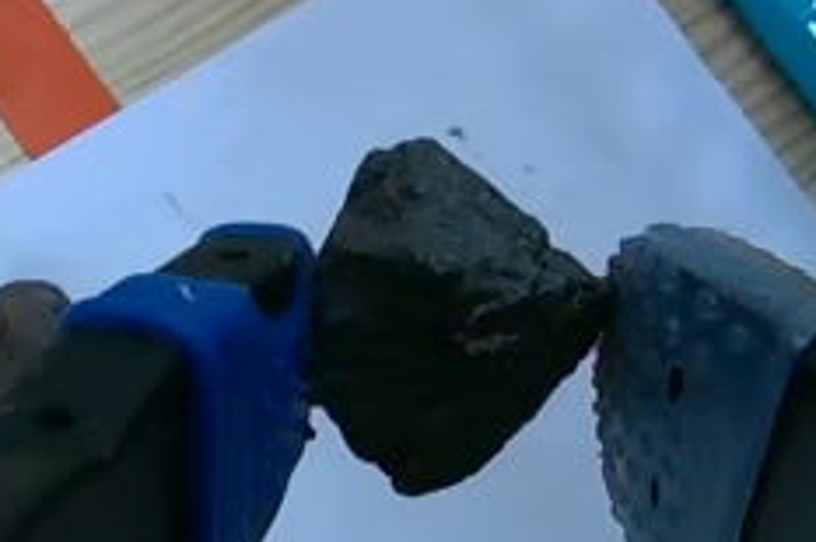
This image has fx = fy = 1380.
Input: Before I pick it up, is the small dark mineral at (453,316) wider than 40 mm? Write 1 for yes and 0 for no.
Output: 0
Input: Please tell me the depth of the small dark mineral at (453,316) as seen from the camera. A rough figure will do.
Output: The camera is 13 cm from the small dark mineral at (453,316).
